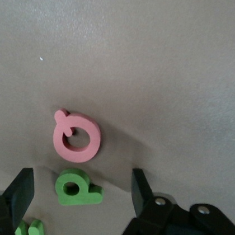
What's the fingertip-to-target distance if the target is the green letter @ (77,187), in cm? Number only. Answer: 0.5
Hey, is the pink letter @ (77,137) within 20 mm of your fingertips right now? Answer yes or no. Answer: No.
